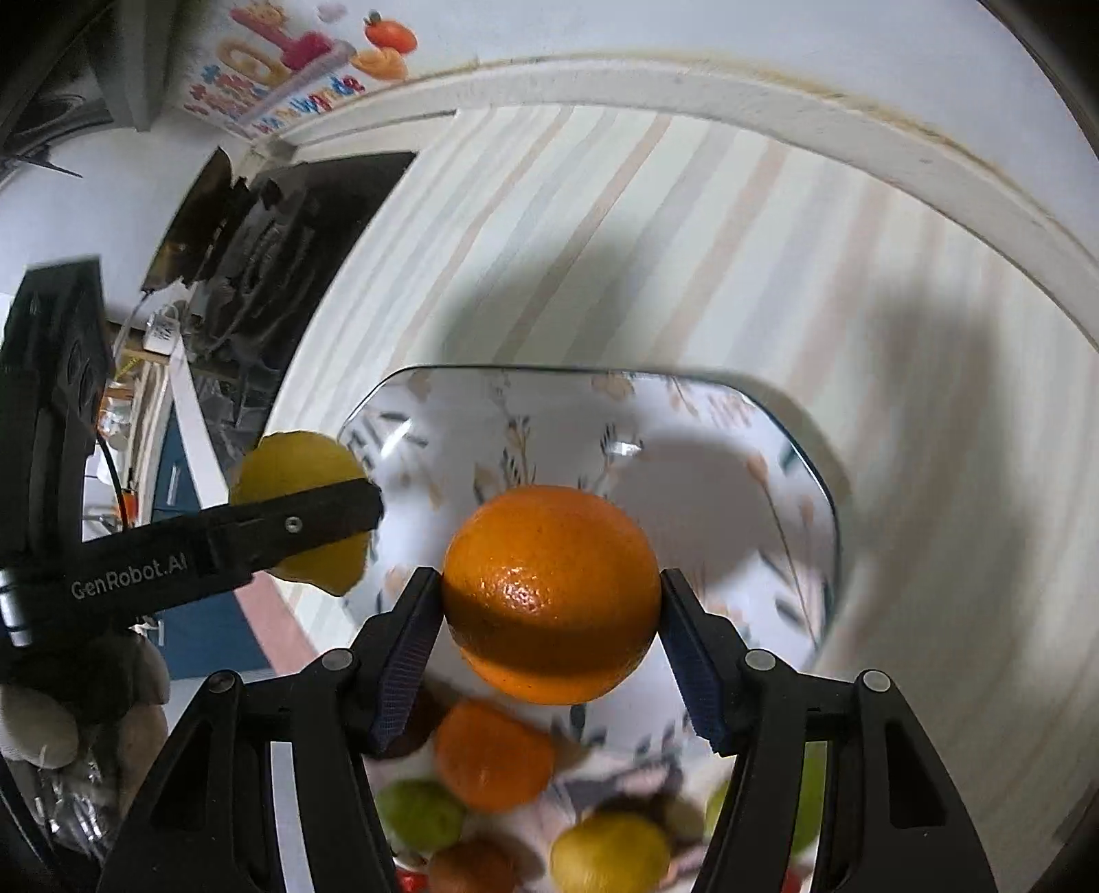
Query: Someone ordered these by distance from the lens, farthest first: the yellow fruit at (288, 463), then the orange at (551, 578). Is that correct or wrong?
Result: correct
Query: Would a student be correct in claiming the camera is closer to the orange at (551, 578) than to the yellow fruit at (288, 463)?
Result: yes
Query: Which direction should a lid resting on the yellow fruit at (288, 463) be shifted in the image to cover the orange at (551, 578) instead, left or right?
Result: right
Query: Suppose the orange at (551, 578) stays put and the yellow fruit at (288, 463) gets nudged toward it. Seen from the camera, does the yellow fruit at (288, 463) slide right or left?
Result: right
